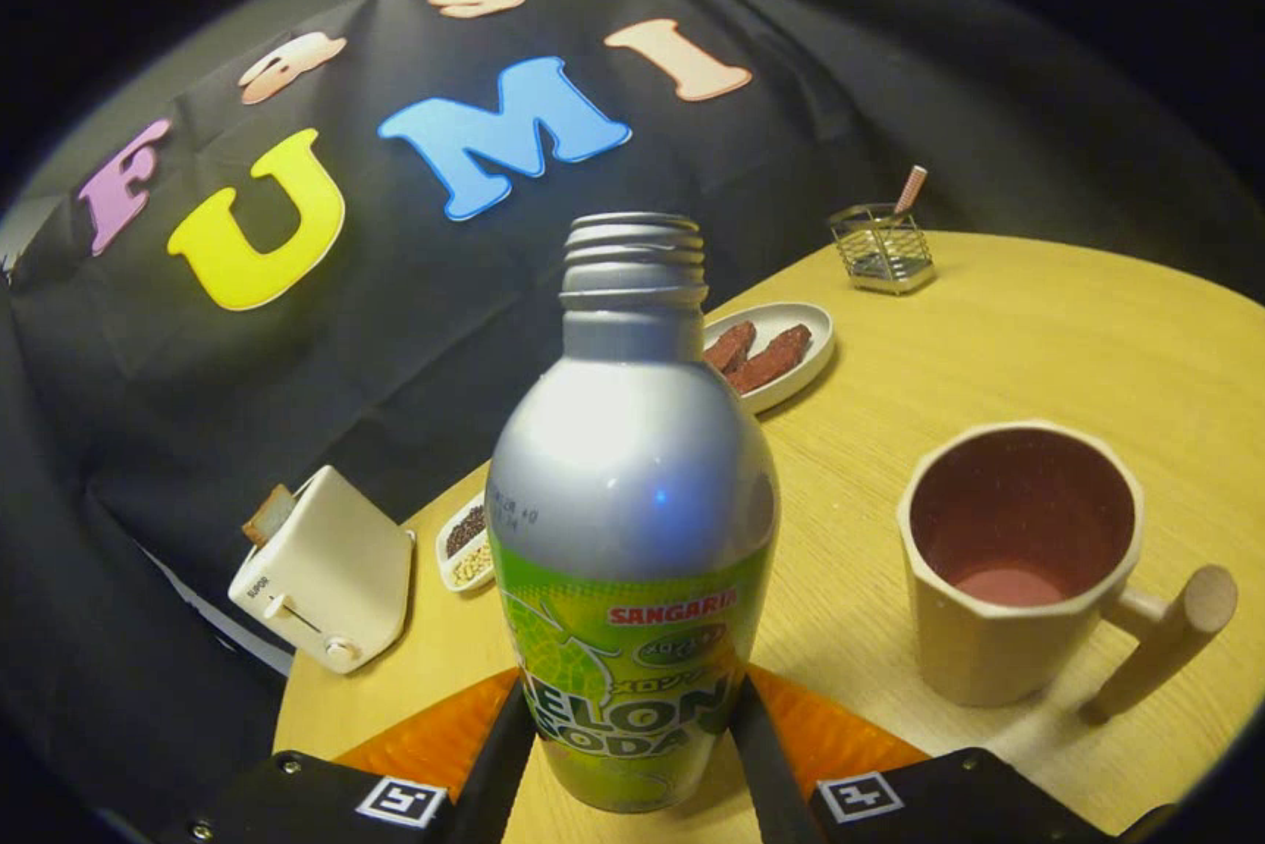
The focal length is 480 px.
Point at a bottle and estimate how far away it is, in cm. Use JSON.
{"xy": [636, 498], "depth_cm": 7.6}
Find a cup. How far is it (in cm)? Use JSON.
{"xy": [1026, 586], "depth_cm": 13.9}
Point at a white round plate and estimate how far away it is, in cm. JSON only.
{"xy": [772, 317], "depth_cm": 44.6}
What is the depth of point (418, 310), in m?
0.561
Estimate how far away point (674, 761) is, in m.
0.111
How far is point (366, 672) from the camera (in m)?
0.343
